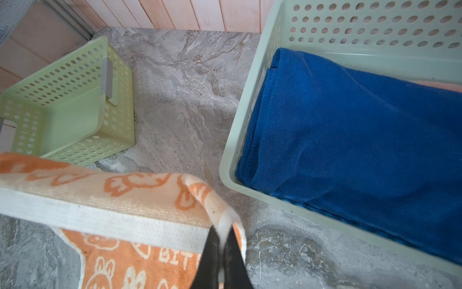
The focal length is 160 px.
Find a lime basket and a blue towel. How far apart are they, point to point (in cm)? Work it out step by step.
Lime basket: at (75, 82), depth ~ 38.2 cm
Blue towel: at (350, 140), depth ~ 17.1 cm
Gap in the image plane ~ 49.8 cm
Depth gap = 38.2 - 17.1 = 21.1 cm
Distance = sqrt(gap in the image plane**2 + depth gap**2) = sqrt(49.8**2 + 21.1**2) = 54.1 cm
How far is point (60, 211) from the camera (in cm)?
10.7
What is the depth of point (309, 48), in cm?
26.2
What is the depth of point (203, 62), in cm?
33.5
